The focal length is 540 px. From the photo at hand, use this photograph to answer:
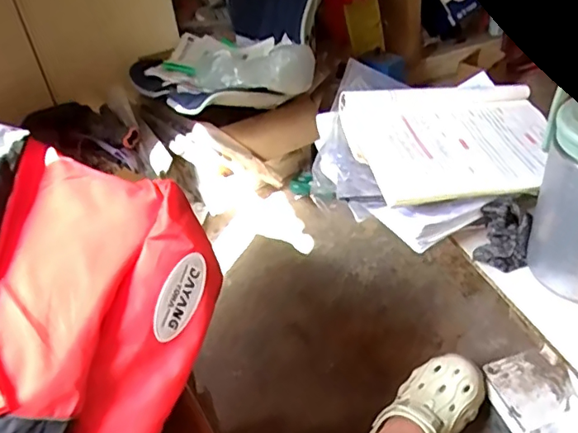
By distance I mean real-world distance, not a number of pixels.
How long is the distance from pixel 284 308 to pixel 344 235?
276mm

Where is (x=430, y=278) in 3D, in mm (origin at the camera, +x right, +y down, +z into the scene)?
(326, 141, 1234)

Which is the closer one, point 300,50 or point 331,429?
point 331,429

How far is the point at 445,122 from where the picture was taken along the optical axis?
2.442 feet

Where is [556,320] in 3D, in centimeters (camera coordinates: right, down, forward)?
(29.1, 11.3, 58.4)

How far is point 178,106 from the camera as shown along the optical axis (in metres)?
1.254

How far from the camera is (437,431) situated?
819 millimetres

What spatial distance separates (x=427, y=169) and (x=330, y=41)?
41.90 inches

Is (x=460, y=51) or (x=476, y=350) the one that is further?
(x=460, y=51)

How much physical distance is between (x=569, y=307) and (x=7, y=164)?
2.073ft

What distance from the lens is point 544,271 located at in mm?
615

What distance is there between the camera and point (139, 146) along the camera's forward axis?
122.5cm

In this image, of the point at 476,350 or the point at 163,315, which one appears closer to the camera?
the point at 163,315

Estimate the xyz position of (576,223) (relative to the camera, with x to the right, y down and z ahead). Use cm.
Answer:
(29.6, 0.7, 55.2)

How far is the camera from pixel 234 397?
1011 millimetres

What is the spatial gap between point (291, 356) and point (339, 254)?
1.088 ft

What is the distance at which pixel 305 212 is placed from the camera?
4.662 ft

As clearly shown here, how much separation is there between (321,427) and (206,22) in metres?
1.098

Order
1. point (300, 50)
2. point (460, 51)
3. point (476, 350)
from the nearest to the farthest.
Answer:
point (476, 350) < point (300, 50) < point (460, 51)

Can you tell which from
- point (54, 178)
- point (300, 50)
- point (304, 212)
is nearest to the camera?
point (54, 178)

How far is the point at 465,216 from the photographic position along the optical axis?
65.9 centimetres

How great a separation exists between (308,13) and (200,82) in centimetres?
30.9

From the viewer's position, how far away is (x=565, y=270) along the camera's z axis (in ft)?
1.926
